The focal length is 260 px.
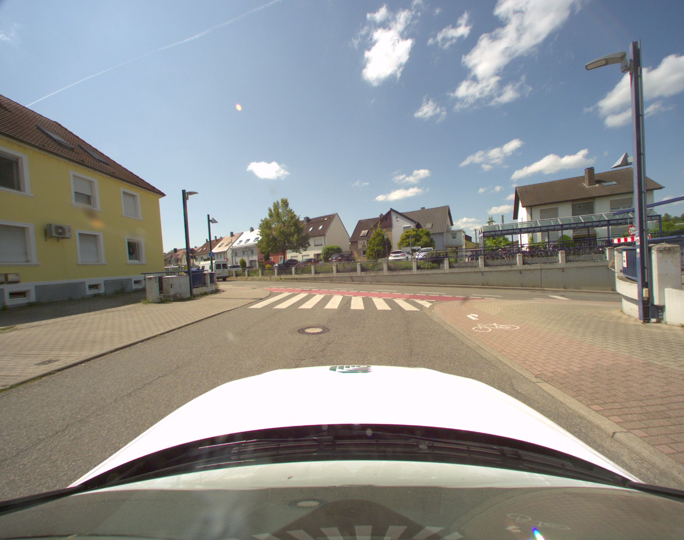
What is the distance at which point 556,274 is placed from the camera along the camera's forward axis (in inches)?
720

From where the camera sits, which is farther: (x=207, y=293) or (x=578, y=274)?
(x=578, y=274)

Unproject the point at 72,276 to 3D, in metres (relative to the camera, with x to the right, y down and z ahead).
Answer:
(-13.96, 0.43, 13.02)

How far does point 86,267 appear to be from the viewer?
1378 centimetres

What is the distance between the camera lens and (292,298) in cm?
1235

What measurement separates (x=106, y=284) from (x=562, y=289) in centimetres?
2907

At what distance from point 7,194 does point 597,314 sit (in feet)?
69.8

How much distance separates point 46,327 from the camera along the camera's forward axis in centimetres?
665

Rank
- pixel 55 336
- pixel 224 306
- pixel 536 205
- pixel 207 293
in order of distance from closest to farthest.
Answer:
pixel 55 336 < pixel 224 306 < pixel 207 293 < pixel 536 205

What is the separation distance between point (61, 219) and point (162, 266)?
285 inches

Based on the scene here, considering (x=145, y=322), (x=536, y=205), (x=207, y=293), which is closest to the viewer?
(x=145, y=322)

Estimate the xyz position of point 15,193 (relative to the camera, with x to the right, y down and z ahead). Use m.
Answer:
(-14.10, -3.16, 10.90)

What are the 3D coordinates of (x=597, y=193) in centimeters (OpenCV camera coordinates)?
(2999, -890, 3067)

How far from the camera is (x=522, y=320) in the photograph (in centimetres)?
642

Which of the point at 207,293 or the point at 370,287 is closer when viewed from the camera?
the point at 207,293

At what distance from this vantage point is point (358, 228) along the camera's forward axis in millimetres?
48994

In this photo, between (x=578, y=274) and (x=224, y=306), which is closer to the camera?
(x=224, y=306)

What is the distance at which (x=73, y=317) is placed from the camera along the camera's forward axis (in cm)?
809

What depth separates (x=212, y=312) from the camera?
870 centimetres

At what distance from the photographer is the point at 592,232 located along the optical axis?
30.5 metres

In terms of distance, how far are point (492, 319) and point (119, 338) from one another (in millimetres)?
8999

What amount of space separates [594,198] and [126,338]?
44.1 m

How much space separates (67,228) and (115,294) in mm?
4297
